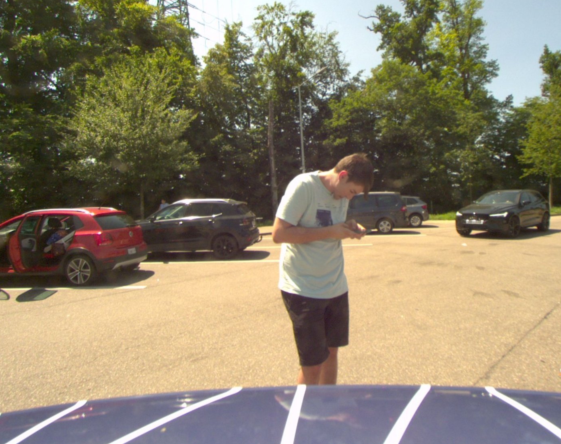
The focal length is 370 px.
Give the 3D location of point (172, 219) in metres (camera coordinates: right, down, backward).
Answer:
(-3.18, -0.11, -11.24)

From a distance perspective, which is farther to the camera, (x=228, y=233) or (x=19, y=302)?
(x=228, y=233)

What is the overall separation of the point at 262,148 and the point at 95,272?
2115cm

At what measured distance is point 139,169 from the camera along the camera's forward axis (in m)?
16.9

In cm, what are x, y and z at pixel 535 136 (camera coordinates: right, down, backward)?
(1888, -627, -2548)

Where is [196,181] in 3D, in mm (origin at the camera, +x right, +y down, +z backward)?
(-4816, -2394, -21784)

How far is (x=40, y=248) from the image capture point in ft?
24.6

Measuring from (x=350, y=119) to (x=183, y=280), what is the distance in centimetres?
2198

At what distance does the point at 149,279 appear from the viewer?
27.3 feet

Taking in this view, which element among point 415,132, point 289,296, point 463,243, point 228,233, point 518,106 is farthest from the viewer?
point 518,106

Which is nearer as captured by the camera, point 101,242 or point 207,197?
point 101,242

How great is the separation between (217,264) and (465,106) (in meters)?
28.0

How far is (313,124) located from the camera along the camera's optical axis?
29.2 metres

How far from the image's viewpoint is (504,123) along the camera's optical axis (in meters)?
34.5

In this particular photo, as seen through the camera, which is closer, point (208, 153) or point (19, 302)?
point (19, 302)

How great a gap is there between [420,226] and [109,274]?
13795mm

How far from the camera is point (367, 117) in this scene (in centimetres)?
2964

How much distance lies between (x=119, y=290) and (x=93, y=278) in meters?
0.54

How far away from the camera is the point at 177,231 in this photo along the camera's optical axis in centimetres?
974

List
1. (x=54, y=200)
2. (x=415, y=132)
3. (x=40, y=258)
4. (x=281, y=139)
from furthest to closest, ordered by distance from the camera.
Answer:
(x=281, y=139) > (x=415, y=132) > (x=54, y=200) > (x=40, y=258)

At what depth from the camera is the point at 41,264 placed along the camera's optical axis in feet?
24.8

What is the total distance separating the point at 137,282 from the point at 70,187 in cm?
1589

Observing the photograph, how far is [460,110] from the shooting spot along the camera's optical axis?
29960 mm
